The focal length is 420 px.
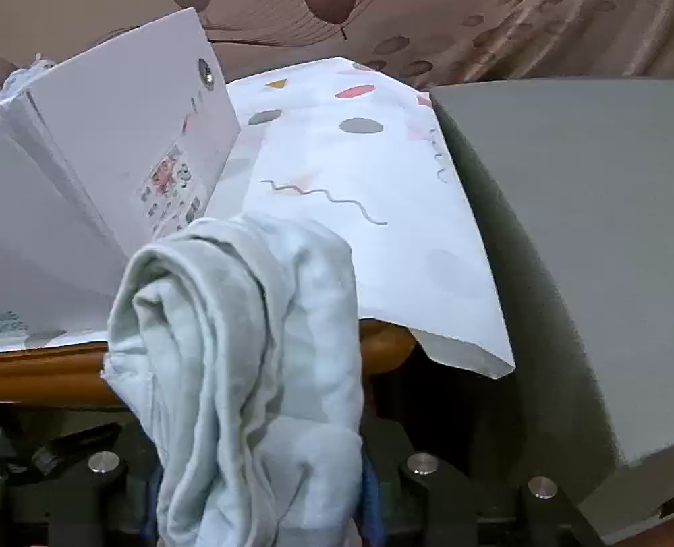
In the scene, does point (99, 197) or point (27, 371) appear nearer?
point (99, 197)

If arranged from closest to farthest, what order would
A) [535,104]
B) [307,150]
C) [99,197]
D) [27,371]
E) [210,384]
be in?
[210,384] < [99,197] < [27,371] < [307,150] < [535,104]

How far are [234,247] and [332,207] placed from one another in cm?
11.9

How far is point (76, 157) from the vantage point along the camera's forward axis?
12.2 cm

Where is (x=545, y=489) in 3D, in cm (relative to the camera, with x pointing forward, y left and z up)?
(7.2, -4.6, -4.5)

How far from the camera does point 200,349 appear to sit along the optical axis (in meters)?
0.078

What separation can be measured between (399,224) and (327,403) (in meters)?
0.122

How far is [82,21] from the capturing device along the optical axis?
35.9cm

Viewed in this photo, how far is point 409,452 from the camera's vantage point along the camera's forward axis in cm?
8.7

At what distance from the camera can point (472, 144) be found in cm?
29.2

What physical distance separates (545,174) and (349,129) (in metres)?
0.137

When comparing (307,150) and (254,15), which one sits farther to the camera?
(254,15)

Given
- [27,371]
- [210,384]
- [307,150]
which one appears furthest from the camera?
[307,150]

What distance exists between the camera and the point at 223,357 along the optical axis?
0.247 ft

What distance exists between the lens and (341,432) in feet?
0.283

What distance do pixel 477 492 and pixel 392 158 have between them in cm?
20.2

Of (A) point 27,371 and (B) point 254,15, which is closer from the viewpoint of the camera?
(A) point 27,371

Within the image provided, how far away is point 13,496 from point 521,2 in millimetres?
504

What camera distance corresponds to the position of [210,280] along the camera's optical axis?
0.260ft

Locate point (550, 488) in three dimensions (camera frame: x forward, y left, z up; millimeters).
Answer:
(72, -48, -45)

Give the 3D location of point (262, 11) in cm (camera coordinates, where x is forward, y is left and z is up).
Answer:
(39.0, 7.1, 29.1)

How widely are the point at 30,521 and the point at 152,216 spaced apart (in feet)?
0.456

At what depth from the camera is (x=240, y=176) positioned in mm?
252
